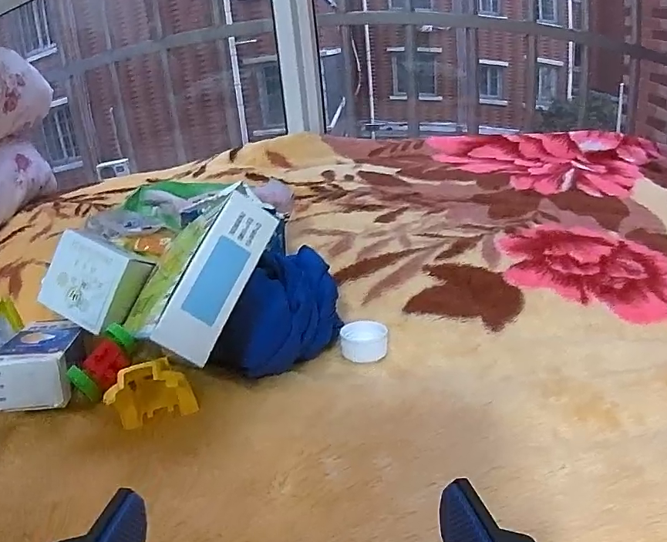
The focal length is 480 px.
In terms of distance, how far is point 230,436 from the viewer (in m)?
0.223

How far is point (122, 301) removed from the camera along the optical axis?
0.301 m

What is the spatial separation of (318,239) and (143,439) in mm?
279

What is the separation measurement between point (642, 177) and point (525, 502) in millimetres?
630

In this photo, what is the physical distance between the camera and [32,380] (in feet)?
0.729

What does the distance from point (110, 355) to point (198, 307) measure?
6.3 centimetres

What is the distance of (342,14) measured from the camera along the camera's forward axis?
2.377 feet

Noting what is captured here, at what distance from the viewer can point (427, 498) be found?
18.5 cm

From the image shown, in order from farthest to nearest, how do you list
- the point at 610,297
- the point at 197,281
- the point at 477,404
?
1. the point at 610,297
2. the point at 477,404
3. the point at 197,281

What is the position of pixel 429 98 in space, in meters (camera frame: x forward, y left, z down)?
(0.789, -0.170, -0.309)

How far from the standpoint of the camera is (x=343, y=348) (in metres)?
0.311

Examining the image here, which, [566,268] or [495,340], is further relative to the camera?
[566,268]

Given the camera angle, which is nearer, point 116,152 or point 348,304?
point 348,304

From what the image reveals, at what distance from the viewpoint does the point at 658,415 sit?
22.6 centimetres

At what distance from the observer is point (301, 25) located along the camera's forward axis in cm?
65.7

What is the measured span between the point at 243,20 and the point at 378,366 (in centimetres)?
70.8

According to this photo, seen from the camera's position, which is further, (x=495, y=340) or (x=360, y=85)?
(x=360, y=85)

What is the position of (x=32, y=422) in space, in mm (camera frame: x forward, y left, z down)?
(237, 185, 85)

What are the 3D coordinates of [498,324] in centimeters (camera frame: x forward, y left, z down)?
(34.3, -12.5, 3.7)

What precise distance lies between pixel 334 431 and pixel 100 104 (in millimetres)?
865

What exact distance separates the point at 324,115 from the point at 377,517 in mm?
655

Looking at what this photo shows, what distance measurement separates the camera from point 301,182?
609mm

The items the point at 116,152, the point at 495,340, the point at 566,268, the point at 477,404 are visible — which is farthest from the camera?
the point at 116,152
